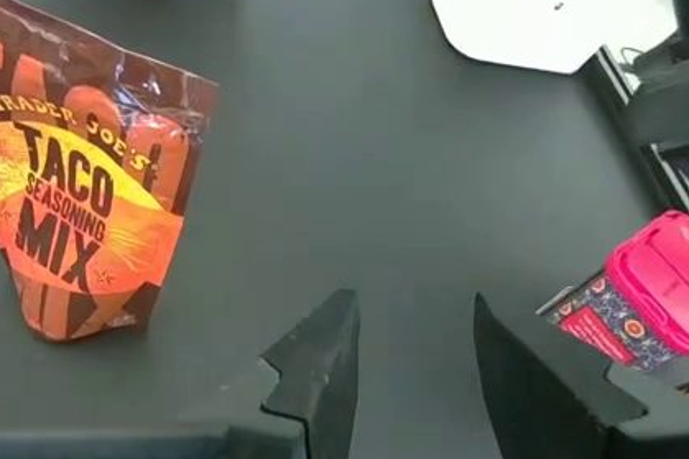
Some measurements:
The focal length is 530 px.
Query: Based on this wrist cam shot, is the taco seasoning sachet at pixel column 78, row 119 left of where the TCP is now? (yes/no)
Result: yes
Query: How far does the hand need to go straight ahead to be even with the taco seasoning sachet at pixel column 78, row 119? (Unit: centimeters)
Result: Around 5.1 cm to go.
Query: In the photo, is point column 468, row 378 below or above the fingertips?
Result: Point column 468, row 378 appears below the fingertips in the photo.
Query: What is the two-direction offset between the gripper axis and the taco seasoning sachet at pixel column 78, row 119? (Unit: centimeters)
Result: You'd move 9.0 cm left and 3.0 cm up.
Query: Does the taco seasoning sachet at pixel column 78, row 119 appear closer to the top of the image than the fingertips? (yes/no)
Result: Yes.
